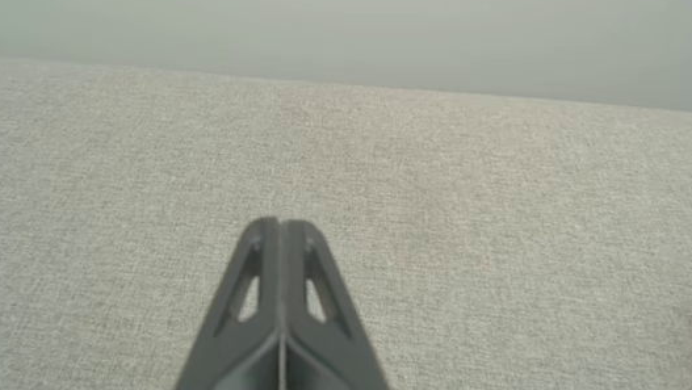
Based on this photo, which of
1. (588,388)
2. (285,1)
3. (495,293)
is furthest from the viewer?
(285,1)

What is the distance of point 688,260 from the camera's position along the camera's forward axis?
35.2 centimetres

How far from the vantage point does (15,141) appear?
0.366 meters

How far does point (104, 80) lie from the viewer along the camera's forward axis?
45.2cm

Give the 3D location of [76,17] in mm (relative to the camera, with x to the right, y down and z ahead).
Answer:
(-298, -197, 683)

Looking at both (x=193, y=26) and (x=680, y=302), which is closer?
(x=680, y=302)

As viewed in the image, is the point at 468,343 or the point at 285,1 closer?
the point at 468,343

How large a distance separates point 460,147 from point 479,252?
3.96 inches

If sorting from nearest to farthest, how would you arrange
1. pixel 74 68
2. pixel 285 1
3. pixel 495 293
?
pixel 495 293 < pixel 74 68 < pixel 285 1

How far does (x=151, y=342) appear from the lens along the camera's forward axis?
266 millimetres

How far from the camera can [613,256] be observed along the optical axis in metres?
0.345

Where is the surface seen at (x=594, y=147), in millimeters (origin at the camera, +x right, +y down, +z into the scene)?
(157, -30, 436)

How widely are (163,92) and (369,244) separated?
20.5cm

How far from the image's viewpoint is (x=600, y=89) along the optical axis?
699mm

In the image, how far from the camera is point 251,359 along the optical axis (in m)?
0.079

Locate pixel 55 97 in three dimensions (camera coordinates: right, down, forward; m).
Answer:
(-0.197, -0.066, 0.419)

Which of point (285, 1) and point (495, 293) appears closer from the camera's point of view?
point (495, 293)

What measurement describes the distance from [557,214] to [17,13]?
615 mm

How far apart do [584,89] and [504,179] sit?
0.358 meters

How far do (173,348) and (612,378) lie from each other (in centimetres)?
18.2

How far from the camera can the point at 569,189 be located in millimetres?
391

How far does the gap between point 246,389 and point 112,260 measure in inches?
9.61

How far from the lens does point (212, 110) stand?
0.424 m
